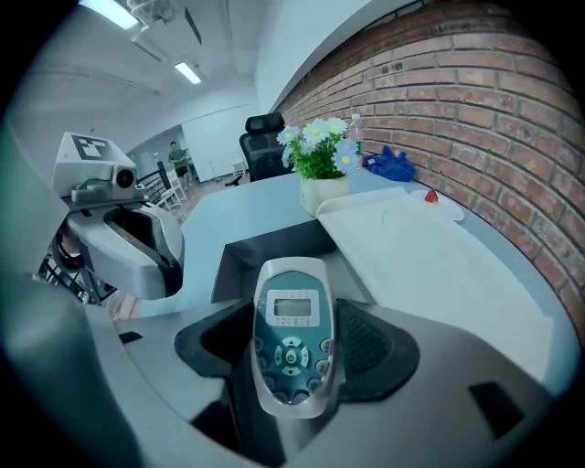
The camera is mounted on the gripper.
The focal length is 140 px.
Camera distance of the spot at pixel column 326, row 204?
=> 0.150 m
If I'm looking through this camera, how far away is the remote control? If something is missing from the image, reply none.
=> 0.072 m
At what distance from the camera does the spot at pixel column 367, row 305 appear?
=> 0.069 m
